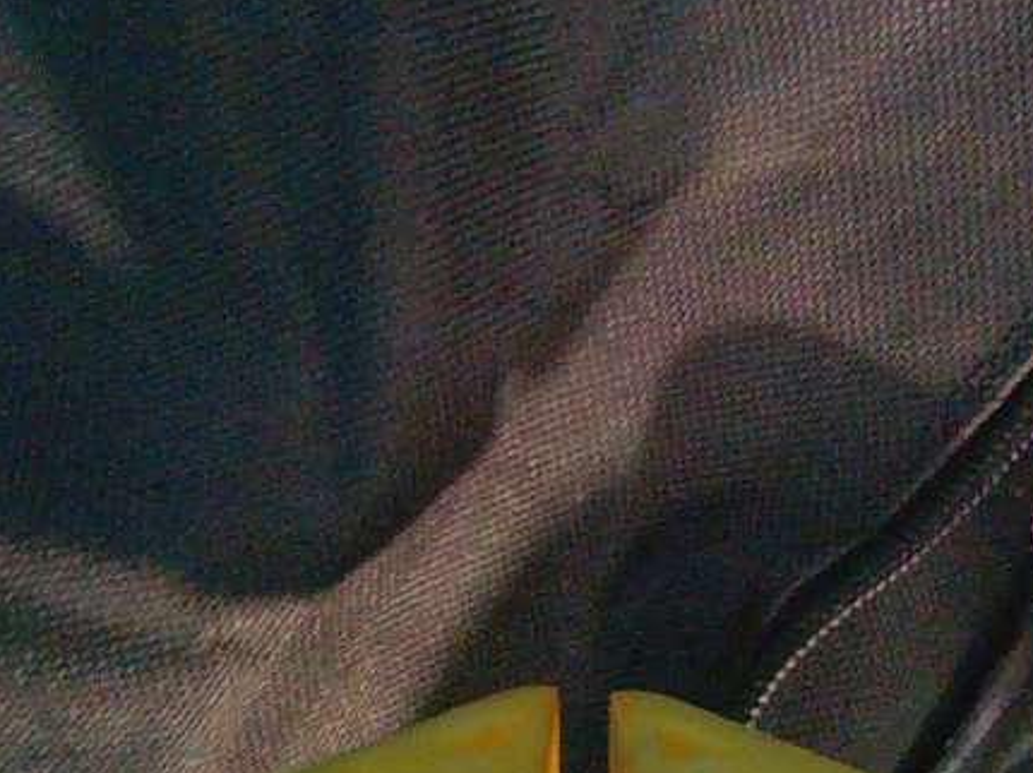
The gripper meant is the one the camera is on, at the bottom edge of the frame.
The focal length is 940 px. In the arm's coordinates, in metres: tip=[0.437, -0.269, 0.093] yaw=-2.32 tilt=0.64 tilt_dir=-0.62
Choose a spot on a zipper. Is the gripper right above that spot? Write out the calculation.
Zipper: at (1014, 430)
Going straight down, the gripper lands at: (584, 738)
Gap right in the picture ≈ 0.043 m
Gap up in the picture ≈ 0.030 m
Picture right, in the arm's axes = (cos(yaw), sin(yaw)) = (cos(-2.32), sin(-2.32)) = (-0.681, -0.732)
Picture up, in the arm's axes = (-sin(yaw), cos(yaw)) = (0.732, -0.681)
Move = gap right * picture right + gap up * picture up = 0.043 * (-0.681, -0.732) + 0.030 * (0.732, -0.681) = (-0.007, -0.052) m
New position = tip + move = (0.437, -0.269) + (-0.007, -0.052) = (0.430, -0.321) m
Distance to move = sqrt((-0.007)^2 + (-0.052)^2) = 0.052 m
Lined up (within 0.02 m)? 0.052 >= 0.02, so no
